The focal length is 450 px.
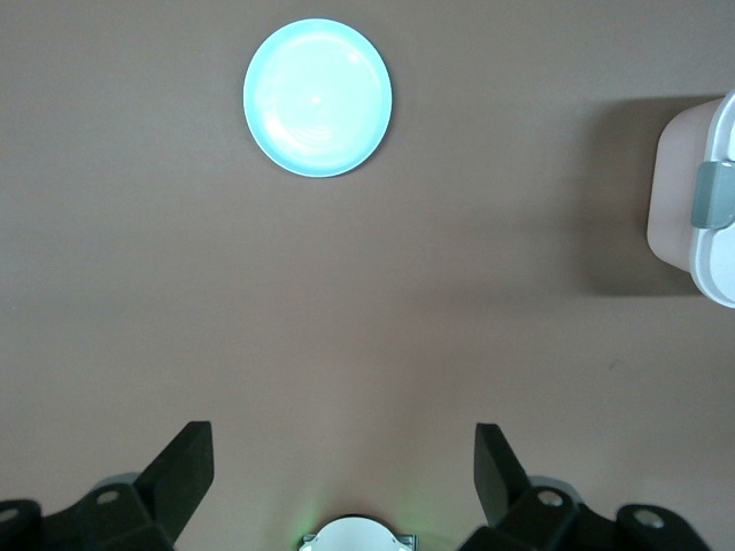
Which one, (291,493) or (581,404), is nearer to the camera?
(581,404)

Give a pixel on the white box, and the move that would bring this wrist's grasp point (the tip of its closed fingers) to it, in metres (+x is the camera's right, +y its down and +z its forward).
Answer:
(690, 207), offset (0.354, -0.141, 0.310)

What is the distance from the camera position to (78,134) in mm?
586

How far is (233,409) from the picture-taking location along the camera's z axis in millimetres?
677

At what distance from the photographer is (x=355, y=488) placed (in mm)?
704

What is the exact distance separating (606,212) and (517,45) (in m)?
0.244

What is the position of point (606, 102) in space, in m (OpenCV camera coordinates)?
(0.296, -0.223, 0.553)

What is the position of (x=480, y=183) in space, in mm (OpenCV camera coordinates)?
(143, -128, 583)

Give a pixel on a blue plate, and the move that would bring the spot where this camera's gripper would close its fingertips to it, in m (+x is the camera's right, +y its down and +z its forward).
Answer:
(316, 98), offset (-0.058, -0.292, 0.393)

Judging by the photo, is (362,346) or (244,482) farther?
(244,482)

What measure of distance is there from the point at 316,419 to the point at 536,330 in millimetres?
352

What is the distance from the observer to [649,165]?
1.869 ft

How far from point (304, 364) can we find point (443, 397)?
0.694 feet

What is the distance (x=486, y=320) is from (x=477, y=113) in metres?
0.279

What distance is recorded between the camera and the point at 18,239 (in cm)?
62.4

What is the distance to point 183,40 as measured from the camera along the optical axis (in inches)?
21.79

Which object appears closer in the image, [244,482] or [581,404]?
[581,404]

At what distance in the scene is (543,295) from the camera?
0.617 metres

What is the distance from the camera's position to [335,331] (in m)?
0.640
